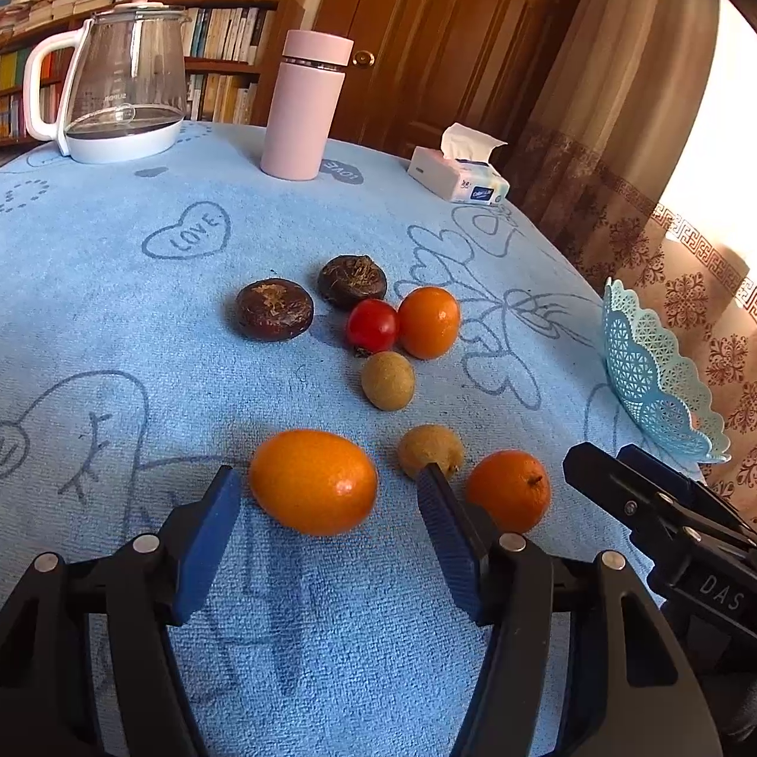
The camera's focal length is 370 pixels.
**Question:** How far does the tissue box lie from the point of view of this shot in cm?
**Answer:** 39

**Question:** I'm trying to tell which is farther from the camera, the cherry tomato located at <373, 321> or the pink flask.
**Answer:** pink flask

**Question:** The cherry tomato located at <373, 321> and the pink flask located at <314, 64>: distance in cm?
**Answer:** 26

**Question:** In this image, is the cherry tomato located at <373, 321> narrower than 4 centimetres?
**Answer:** Yes.

